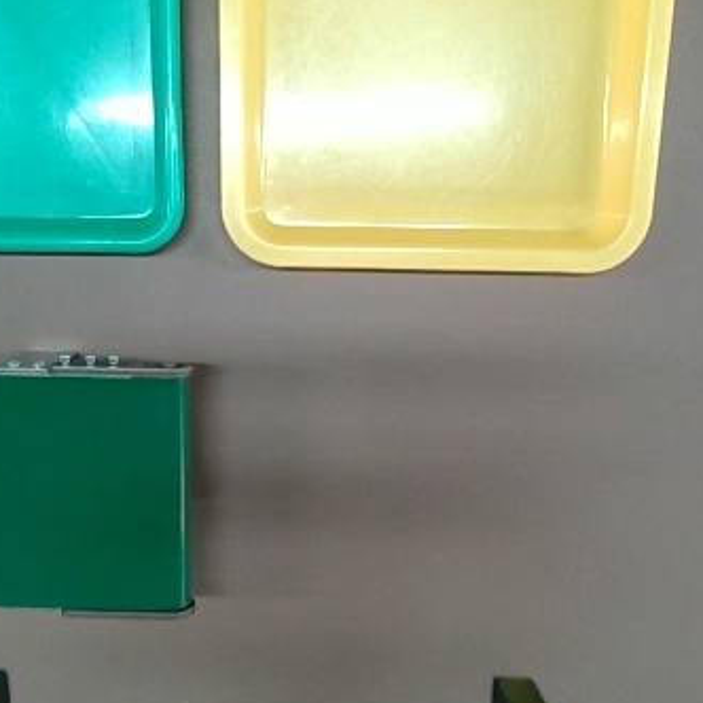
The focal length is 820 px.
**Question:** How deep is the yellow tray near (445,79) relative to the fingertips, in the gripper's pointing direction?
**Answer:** 0.374 m.

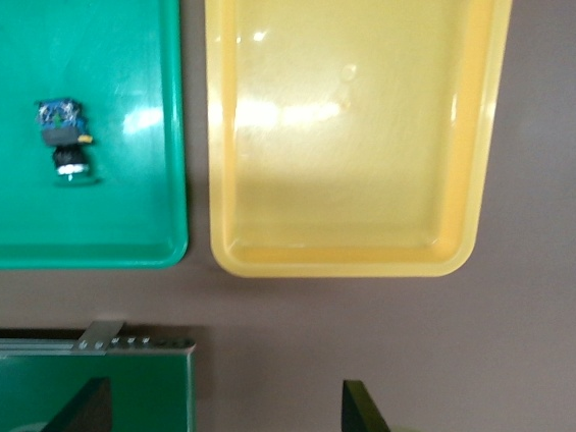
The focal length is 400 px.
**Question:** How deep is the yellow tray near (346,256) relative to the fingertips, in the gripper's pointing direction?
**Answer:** 0.250 m.

